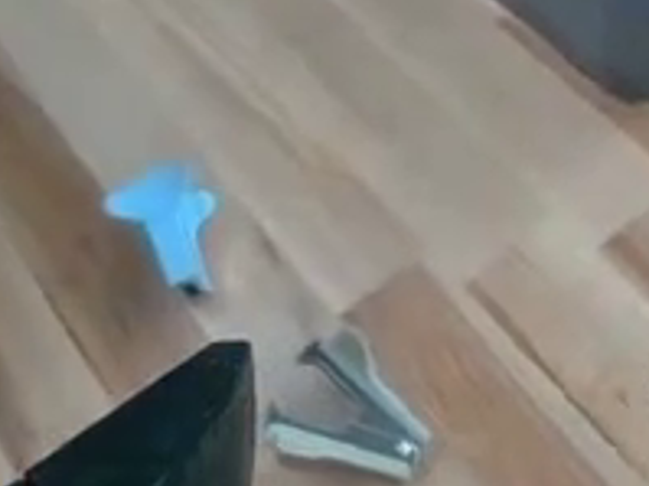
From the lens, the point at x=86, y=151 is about 483 mm away.
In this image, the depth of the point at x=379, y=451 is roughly 363 mm.
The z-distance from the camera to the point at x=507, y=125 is 433 mm.
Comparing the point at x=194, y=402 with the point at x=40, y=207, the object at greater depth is the point at x=40, y=207.
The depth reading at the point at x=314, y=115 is 460 mm.
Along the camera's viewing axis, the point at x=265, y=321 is 417 mm out.
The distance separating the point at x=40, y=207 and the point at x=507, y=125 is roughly 206 mm.
